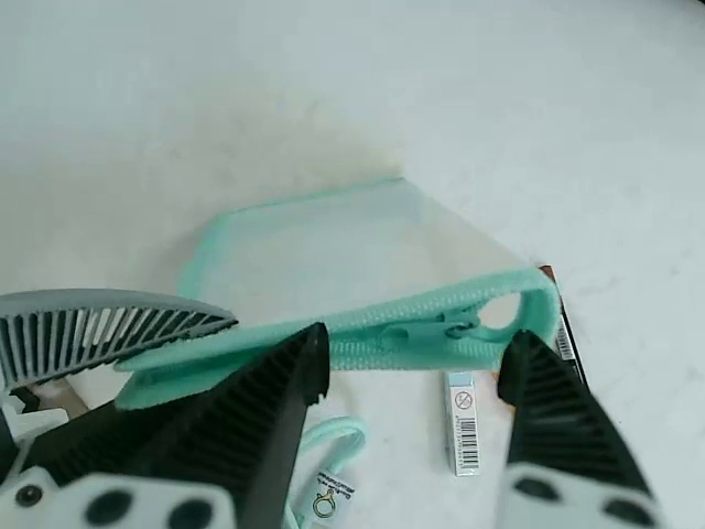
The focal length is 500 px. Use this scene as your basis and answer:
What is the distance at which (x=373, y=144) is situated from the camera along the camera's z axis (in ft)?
1.11

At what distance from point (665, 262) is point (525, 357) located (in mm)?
268

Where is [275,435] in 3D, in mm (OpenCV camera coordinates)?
(-17, 33, 95)

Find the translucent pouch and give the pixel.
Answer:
(342, 248)

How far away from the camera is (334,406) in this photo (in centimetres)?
31.3

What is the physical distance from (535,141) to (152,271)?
26.9 centimetres

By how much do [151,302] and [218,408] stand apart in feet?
0.24

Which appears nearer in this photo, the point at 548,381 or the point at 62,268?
the point at 548,381

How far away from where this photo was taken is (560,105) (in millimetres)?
343

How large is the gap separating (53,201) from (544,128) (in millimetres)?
333

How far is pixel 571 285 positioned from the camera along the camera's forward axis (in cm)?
32.5

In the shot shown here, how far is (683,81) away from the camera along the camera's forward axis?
0.35 metres

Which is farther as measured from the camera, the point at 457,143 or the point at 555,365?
the point at 457,143

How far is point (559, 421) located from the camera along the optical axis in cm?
9.4

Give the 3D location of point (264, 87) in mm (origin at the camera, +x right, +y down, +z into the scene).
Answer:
(-68, -122, 344)

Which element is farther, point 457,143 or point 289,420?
point 457,143

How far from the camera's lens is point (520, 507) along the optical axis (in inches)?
2.96

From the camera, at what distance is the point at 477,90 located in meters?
0.34
